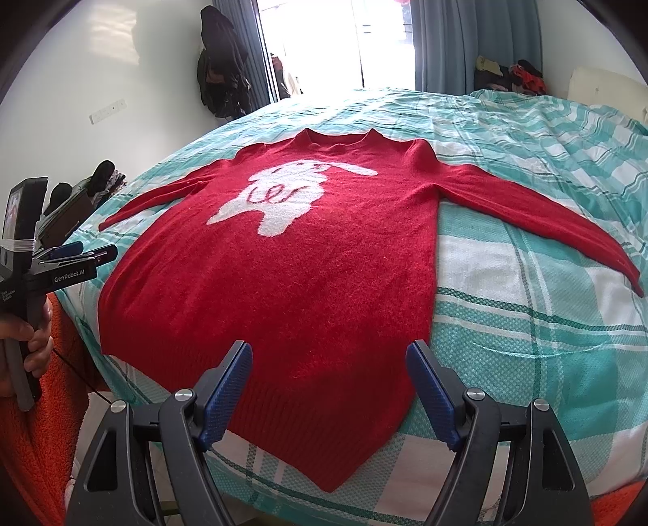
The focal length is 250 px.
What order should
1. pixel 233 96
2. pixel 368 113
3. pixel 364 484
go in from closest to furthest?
pixel 364 484 → pixel 368 113 → pixel 233 96

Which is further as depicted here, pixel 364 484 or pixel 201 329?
pixel 201 329

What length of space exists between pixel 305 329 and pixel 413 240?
11.5 centimetres

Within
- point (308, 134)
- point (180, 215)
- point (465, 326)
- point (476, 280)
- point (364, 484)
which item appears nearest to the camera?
point (364, 484)

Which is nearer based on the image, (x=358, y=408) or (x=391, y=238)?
(x=358, y=408)

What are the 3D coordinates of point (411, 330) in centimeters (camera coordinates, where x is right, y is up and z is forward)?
(4.9, -3.0, 13.8)

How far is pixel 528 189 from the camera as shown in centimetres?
25.5

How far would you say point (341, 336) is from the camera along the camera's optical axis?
141 mm

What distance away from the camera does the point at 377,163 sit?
344 mm

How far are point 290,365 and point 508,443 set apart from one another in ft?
0.459

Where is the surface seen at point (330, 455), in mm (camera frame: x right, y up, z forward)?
(2, -96, 111)

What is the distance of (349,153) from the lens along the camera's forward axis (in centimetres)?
38.5

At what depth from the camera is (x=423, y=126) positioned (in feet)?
1.690

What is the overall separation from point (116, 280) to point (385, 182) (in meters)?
0.345

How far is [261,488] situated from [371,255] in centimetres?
19.9

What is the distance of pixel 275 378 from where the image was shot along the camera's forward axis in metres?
0.133

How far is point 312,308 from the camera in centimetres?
15.6

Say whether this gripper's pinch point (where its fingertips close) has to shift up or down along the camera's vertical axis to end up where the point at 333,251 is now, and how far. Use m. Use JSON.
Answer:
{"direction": "up", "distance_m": 0.057}

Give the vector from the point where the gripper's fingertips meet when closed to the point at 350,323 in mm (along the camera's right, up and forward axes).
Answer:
(12, 10, 16)

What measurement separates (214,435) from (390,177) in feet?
1.063

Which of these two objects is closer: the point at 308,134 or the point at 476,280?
the point at 476,280

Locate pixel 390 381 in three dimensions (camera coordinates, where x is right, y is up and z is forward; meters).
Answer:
(0.033, -0.055, 0.123)

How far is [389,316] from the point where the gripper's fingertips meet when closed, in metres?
0.042

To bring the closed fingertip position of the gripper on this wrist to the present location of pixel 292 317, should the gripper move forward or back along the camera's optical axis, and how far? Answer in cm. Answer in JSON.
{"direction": "forward", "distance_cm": 2.4}

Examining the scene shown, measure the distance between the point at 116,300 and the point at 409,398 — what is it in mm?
280

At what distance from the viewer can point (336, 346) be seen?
13.7 cm

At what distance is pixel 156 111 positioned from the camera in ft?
4.710
